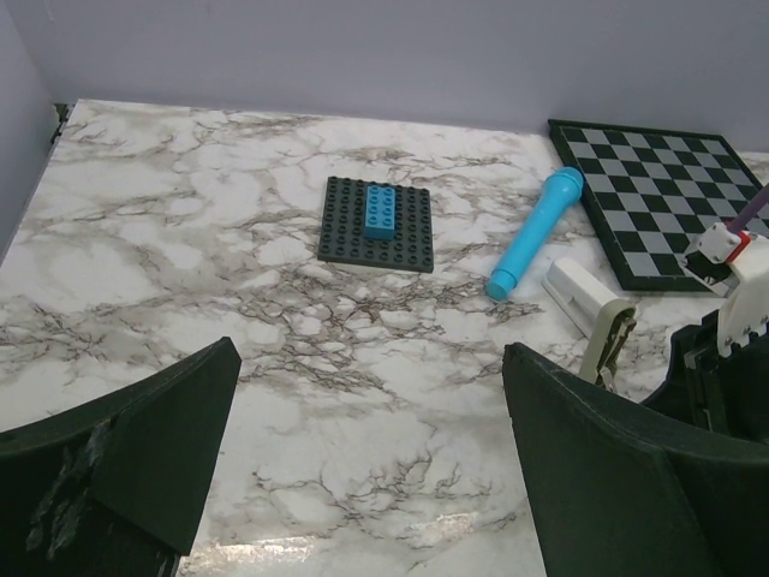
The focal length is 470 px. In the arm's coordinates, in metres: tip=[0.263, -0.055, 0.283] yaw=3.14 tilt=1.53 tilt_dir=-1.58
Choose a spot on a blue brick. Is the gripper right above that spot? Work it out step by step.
Blue brick: at (380, 197)
Spot straight below the gripper: (321, 529)
Offset right in the picture ≈ 0.036 m
Offset up in the picture ≈ 0.340 m
Picture right, in the arm's axes = (cos(yaw), sin(yaw)) = (cos(3.14), sin(3.14)) = (-1.000, 0.002)
Picture up, in the arm's axes = (-sin(yaw), cos(yaw)) = (-0.002, -1.000)
Move = offset right × picture right + offset up × picture up = 0.036 × (-1.000, 0.002) + 0.340 × (-0.002, -1.000) = (-0.037, -0.340) m
Target = tip + move = (0.263, -0.055) + (-0.037, -0.340) = (0.226, -0.395) m
Length of the move = √((-0.037)² + (-0.340)²) = 0.342 m
Lined up (within 0.02 m)? 0.342 ≥ 0.02, so no
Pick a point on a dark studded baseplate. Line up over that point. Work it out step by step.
Dark studded baseplate: at (343, 243)
Spot straight below the gripper: (321, 529)
Offset right in the picture ≈ 0.000 m
Offset up in the picture ≈ 0.285 m
Picture right, in the arm's axes = (cos(yaw), sin(yaw)) = (cos(3.14), sin(3.14)) = (-1.000, 0.002)
Picture up, in the arm's axes = (-sin(yaw), cos(yaw)) = (-0.002, -1.000)
Move = offset right × picture right + offset up × picture up = 0.000 × (-1.000, 0.002) + 0.285 × (-0.002, -1.000) = (-0.001, -0.285) m
Target = tip + move = (0.263, -0.055) + (-0.001, -0.285) = (0.262, -0.340) m
Length of the move = √((-0.001)² + (-0.285)²) = 0.285 m
Lined up already (within 0.02 m)? 0.285 ≥ 0.02, so no
